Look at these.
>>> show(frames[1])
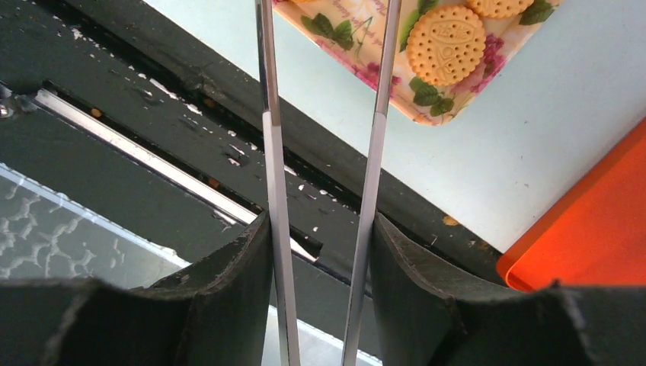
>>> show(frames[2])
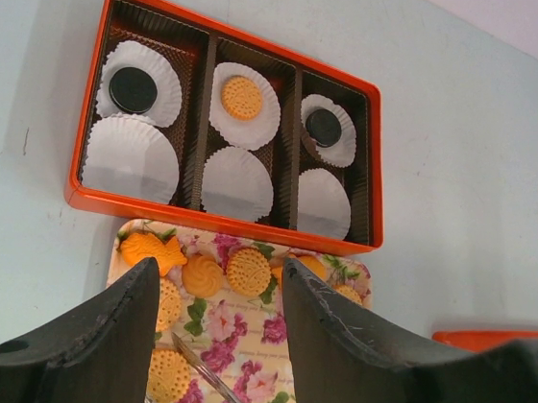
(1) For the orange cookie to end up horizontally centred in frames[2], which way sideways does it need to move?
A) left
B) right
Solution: B
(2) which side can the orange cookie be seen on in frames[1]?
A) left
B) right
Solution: B
